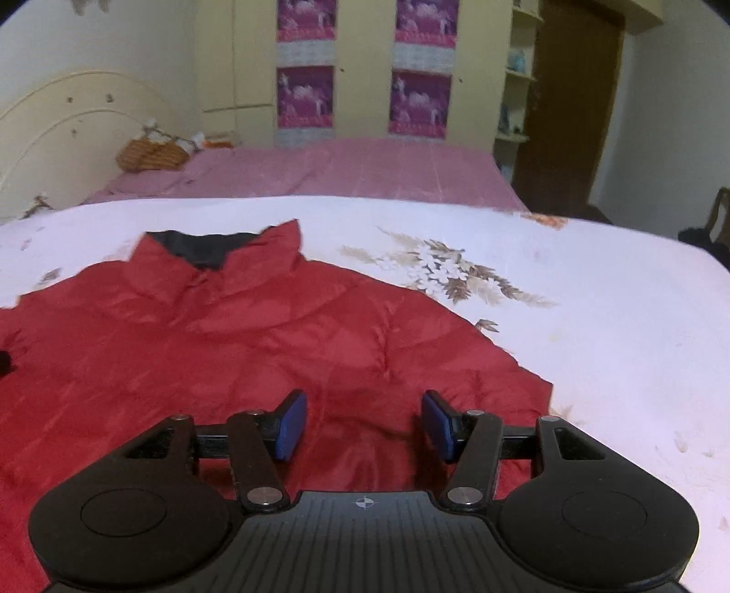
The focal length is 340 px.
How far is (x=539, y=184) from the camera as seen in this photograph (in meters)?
2.487

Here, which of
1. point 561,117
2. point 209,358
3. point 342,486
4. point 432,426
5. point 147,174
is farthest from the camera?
point 561,117

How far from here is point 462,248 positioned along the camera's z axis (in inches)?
14.41

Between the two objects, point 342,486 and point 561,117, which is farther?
point 561,117

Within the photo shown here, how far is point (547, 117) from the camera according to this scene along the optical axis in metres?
2.090

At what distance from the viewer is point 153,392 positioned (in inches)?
7.29

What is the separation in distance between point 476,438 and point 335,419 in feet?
0.322

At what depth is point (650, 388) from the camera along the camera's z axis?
217 mm

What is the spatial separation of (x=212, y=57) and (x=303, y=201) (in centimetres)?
215.0

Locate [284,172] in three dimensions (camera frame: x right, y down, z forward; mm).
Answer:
(-336, -580, 1264)

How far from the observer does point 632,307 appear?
0.300m

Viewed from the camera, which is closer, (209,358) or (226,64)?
(209,358)

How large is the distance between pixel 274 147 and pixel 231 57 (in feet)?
2.445

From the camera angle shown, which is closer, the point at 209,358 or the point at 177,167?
the point at 209,358

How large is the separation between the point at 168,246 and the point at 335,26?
2.079 meters

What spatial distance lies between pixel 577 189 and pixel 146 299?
3249 mm

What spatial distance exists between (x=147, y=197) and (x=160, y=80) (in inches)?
35.21

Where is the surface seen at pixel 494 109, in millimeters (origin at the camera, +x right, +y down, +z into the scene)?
(825, -1344, 1804)

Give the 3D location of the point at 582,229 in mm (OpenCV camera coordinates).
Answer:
(333, -134, 437)

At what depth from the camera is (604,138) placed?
211.2cm

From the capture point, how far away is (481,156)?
156.5cm

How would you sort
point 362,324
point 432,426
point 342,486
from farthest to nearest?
1. point 362,324
2. point 342,486
3. point 432,426

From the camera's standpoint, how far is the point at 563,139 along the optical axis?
2193 millimetres
